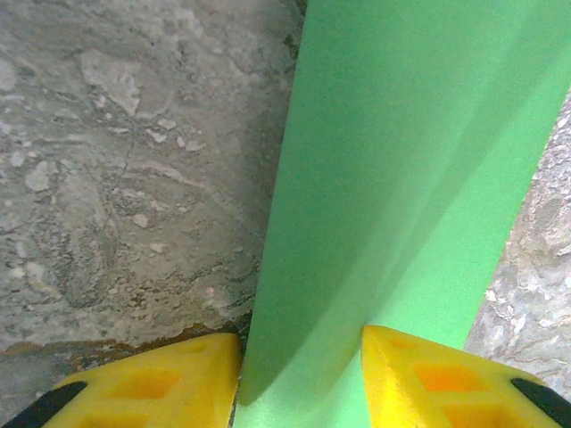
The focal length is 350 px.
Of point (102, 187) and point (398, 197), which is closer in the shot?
point (102, 187)

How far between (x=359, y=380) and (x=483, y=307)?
0.06 meters

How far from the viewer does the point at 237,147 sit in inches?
2.81

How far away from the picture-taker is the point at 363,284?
95 millimetres

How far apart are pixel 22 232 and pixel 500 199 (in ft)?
0.40

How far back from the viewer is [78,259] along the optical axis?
6.8 cm

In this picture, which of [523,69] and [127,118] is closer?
[127,118]

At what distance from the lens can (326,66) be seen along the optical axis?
0.07 m

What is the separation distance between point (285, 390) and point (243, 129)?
0.07 m

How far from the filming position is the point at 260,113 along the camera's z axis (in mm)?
70

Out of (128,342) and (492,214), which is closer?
(128,342)

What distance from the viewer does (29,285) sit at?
6.6cm

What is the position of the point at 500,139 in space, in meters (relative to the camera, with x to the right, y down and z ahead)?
(0.060, -0.021, 0.098)

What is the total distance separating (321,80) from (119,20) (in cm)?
3.7

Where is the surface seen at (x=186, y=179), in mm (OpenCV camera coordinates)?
(-21, -7, 70)

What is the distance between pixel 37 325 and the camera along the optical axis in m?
0.07

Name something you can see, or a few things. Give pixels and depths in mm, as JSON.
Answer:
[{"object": "paper", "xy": [401, 178], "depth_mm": 88}]

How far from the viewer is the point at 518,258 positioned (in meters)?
0.12
